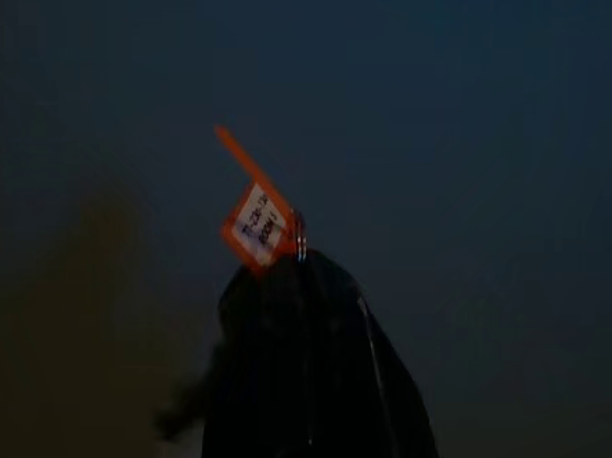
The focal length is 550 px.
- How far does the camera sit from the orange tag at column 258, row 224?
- 12.5cm.
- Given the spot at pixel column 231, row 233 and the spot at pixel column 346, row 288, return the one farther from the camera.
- The spot at pixel column 231, row 233.
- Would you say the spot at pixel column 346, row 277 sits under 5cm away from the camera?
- No.
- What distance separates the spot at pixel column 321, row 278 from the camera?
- 9.7cm.
